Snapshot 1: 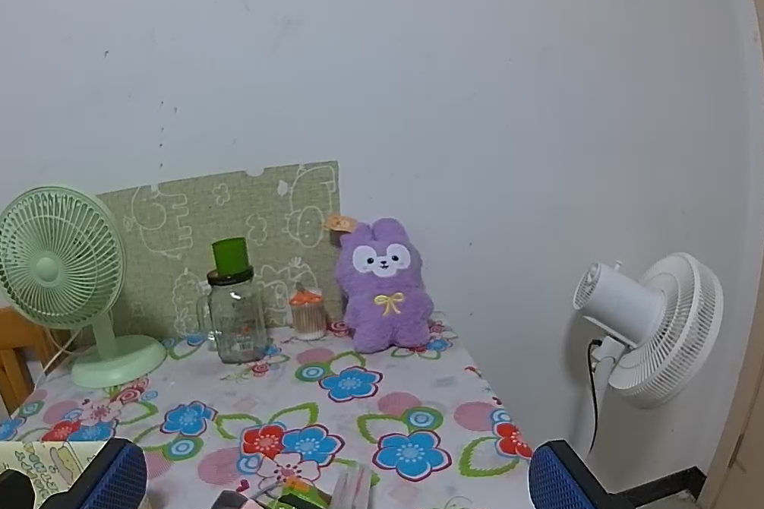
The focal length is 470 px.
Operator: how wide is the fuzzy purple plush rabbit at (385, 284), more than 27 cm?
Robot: no
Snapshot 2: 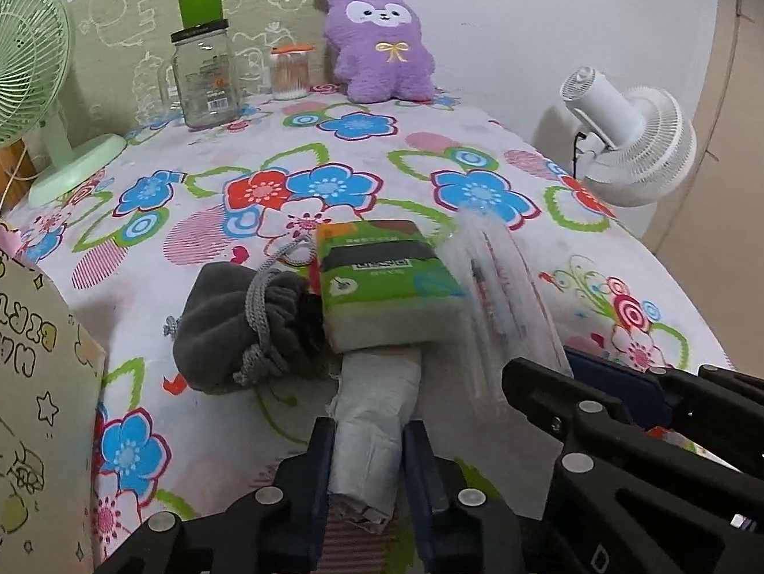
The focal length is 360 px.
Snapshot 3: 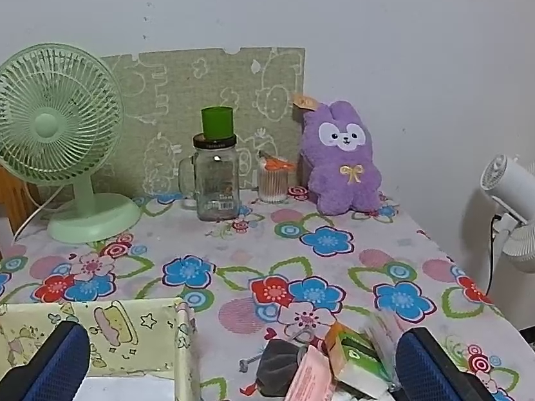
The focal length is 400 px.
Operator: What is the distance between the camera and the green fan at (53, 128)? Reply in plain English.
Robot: 49.2 cm.
